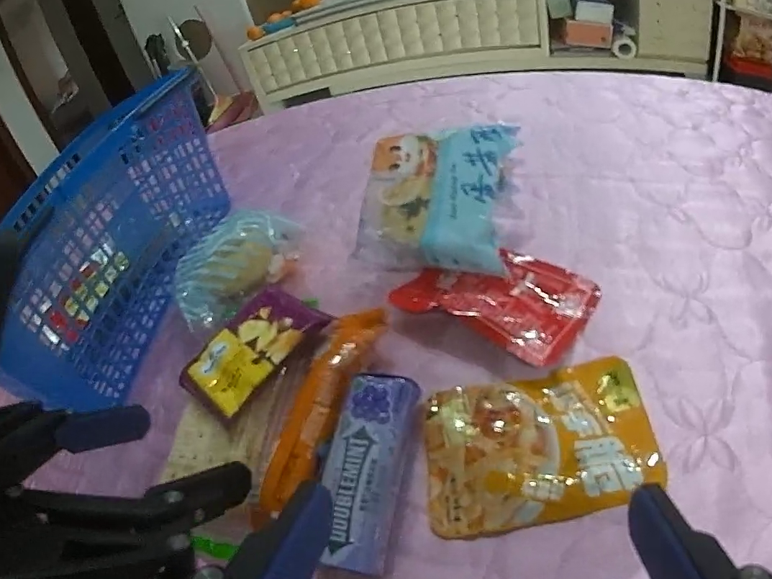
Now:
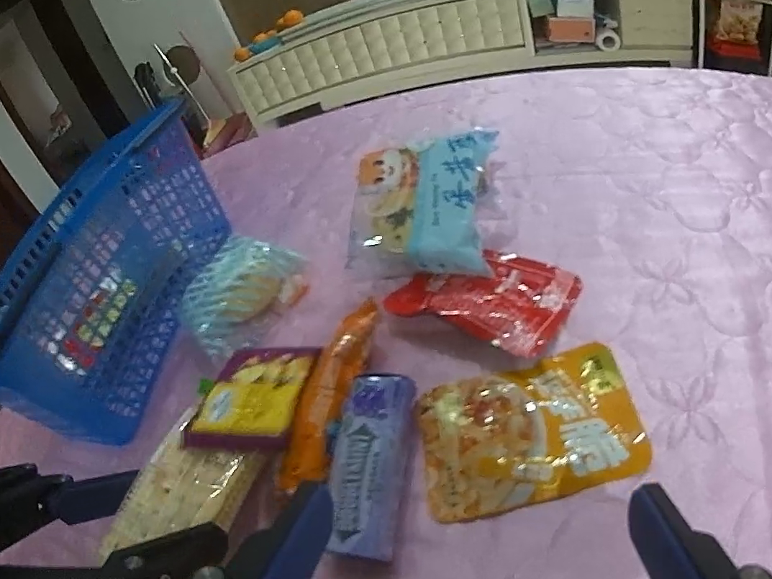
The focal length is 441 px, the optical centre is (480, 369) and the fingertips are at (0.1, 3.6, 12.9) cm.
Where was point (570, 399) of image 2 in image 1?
[585, 414]
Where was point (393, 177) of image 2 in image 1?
[409, 165]
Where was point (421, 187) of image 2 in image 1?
[439, 177]
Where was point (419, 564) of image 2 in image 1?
out of view
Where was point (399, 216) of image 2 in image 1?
[413, 206]
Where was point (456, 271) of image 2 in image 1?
[469, 269]
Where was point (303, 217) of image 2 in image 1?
[309, 200]
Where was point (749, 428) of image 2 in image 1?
[765, 456]
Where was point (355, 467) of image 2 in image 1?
[351, 474]
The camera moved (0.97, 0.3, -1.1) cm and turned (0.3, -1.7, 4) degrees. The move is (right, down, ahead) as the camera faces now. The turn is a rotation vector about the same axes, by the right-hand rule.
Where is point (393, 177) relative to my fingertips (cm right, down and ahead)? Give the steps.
In image 1: (409, 165)
Lens distortion: large, but it mostly cancels out here
With the camera's turn undone = (409, 165) rotated by (-0.3, 1.7, -4) degrees = (409, 174)
Shift in x = 409 - 393 = 16 px
Pixels from centre = 409 - 480 = -71 px
Depth = (focal length * move right - pixels from centre * move ahead) / shift = (441 * 0.97 - (-71) * (-1.1)) / 16 = (427.77 - 78.1) / 16 = 349.67 / 16 = 21.9 cm
Right of the camera ~ -4.7 cm
Down from the camera ~ -10.3 cm
Offset = (right, down, depth) - fingertips = (-4.7, -10.3, 21.9) - (0.1, 3.6, 12.9) = (-4.8, -13.9, 9.0) cm
Is that point where the fingertips would close? no
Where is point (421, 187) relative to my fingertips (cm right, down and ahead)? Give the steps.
In image 1: (439, 177)
Lens distortion: small
With the camera's turn undone = (439, 177) rotated by (-0.3, 1.7, -4) degrees = (439, 183)
Shift in x = 439 - 421 = 18 px
Pixels from centre = 439 - 480 = -41 px
Depth = (focal length * move right - pixels from centre * move ahead) / shift = (441 * 0.97 - (-41) * (-1.1)) / 18 = (427.77 - 45.1) / 18 = 382.67 / 18 = 21.3 cm
Right of the camera ~ -3.0 cm
Down from the camera ~ -9.4 cm
Offset = (right, down, depth) - fingertips = (-3.0, -9.4, 21.3) - (0.1, 3.6, 12.9) = (-3.1, -13.0, 8.4) cm
Is that point where the fingertips would close? no
